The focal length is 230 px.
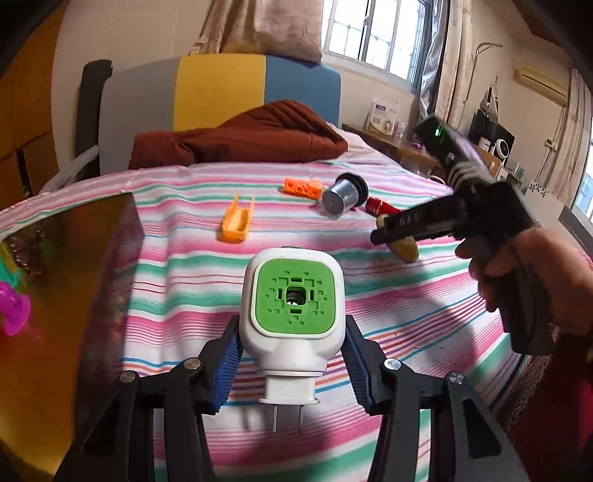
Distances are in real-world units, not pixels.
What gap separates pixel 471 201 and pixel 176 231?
27.4 centimetres

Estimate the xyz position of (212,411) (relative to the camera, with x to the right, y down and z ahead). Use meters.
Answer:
(-0.027, 0.052, 0.061)

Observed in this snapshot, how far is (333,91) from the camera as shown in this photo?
0.86m

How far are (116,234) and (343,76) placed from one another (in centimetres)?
147.1

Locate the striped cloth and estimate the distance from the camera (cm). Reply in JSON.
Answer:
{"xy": [408, 326], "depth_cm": 18.1}

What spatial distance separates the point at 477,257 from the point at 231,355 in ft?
0.63

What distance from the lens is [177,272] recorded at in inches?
7.41

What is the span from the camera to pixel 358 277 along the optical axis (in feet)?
0.73

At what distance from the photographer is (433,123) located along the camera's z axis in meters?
0.14

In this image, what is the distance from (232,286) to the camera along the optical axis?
0.614ft

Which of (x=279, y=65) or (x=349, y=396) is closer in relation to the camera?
(x=349, y=396)

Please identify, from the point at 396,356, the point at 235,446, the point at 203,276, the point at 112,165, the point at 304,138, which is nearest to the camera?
the point at 235,446

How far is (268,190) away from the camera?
1.130 ft

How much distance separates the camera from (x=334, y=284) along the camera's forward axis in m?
0.10

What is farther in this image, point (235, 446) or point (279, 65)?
point (279, 65)

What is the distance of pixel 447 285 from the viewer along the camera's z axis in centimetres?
23.7

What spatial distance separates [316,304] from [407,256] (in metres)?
0.18

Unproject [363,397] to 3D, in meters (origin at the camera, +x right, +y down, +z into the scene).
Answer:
(0.026, 0.050, 0.069)
